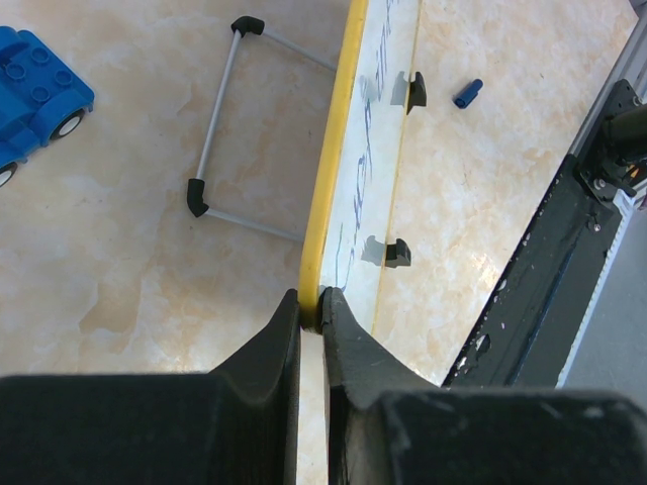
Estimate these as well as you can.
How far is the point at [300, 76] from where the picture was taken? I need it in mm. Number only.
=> 345
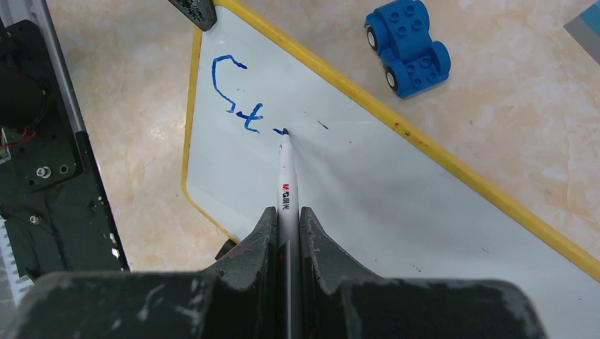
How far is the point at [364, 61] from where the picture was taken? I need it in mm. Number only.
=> 330
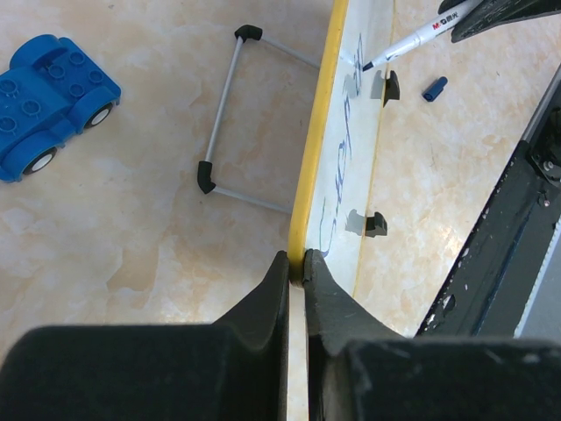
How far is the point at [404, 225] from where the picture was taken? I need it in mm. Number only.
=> 392
